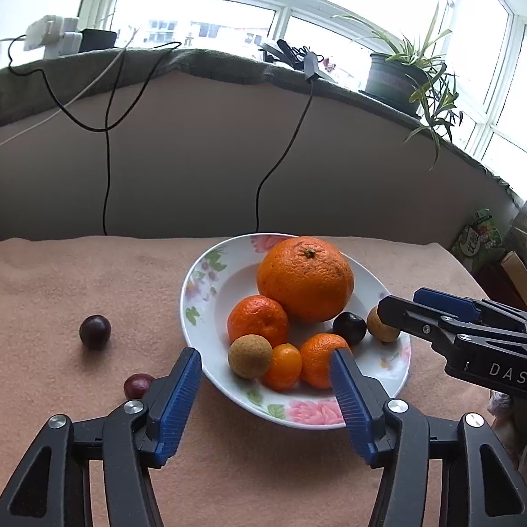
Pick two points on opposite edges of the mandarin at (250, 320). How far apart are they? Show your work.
Actual size ≈ 4.0 cm
Edge pixels: (227, 320), (288, 321)
Size in pixels = √((288 - 227)² + (321 - 320)²) = 61 px
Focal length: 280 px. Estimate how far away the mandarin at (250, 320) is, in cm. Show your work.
Distance = focal length × actual size / size in pixels = 280 × 4.0 / 61 = 18.4 cm
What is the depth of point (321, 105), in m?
0.342
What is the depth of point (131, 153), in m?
0.304
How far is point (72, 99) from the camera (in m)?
0.221
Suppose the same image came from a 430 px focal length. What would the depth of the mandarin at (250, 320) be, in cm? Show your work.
Distance = focal length × actual size / size in pixels = 430 × 4.0 / 61 = 28.2 cm
